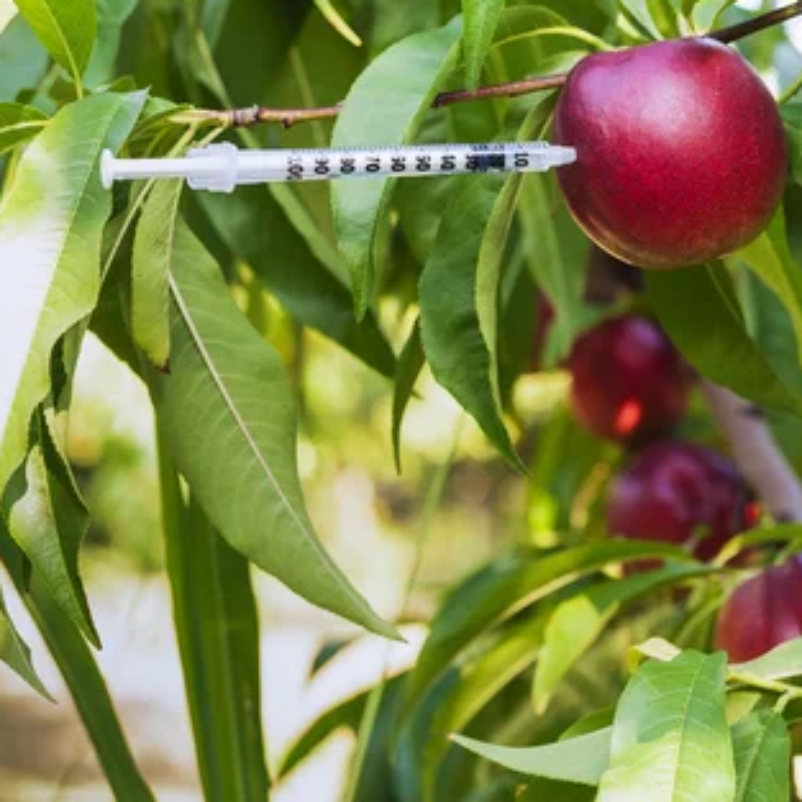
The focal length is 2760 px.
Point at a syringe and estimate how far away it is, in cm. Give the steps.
Pixel: (334, 162)
Opposite edges: (103, 172), (575, 157)
Apparent span = sqrt((575 - 103)^2 + (172 - 157)^2) = 472 px
Physical span: about 11.4 cm
Depth = focal length * physical span / apparent span = 2760 * 11.4 / 472 = 66.7 cm
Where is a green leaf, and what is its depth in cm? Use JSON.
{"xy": [29, 293], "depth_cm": 61.5}
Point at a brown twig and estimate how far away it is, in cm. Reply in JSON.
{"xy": [746, 24], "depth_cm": 69.4}
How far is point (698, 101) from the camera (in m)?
0.68
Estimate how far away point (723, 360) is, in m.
0.85
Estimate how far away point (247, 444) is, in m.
0.72
